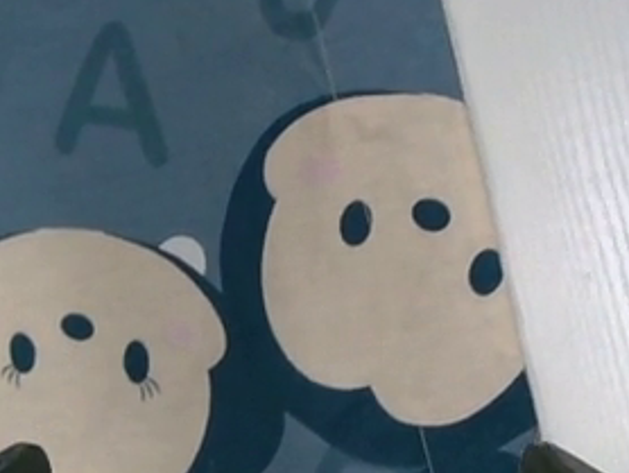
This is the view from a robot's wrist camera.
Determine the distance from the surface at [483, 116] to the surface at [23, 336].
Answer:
~224 millimeters
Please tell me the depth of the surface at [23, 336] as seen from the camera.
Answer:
~402 millimeters
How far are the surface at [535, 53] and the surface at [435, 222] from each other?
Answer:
~76 millimeters
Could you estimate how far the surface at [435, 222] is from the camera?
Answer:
~365 millimeters
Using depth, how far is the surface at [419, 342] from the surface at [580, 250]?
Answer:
~75 millimeters
